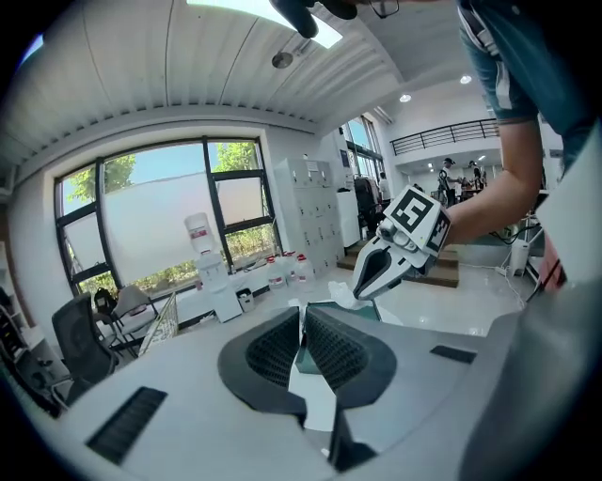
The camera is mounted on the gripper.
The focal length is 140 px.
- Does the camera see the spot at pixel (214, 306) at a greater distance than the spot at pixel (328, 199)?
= Nope
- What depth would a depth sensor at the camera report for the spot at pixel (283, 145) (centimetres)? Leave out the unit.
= 255
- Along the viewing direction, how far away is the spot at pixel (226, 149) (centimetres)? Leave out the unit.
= 221
